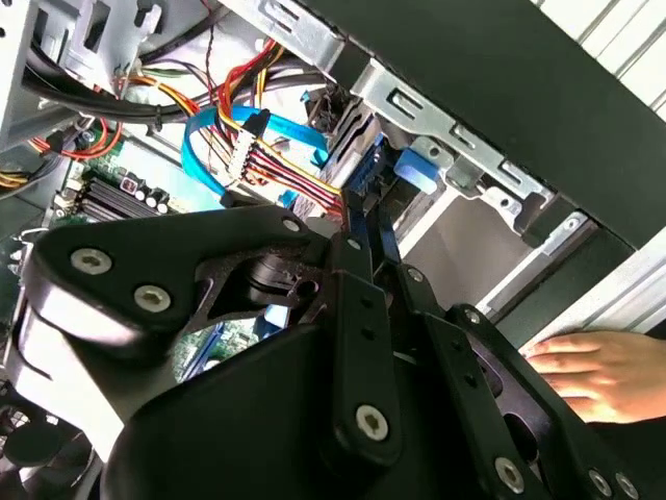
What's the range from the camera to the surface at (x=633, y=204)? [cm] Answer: Approximately 14.3 cm.
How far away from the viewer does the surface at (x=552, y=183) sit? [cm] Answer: Approximately 14.0 cm.
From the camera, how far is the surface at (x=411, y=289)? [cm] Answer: Approximately 11.9 cm.
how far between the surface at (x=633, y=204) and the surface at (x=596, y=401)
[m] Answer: Approximately 0.307 m.
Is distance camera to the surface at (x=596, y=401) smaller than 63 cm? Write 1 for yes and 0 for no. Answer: 1
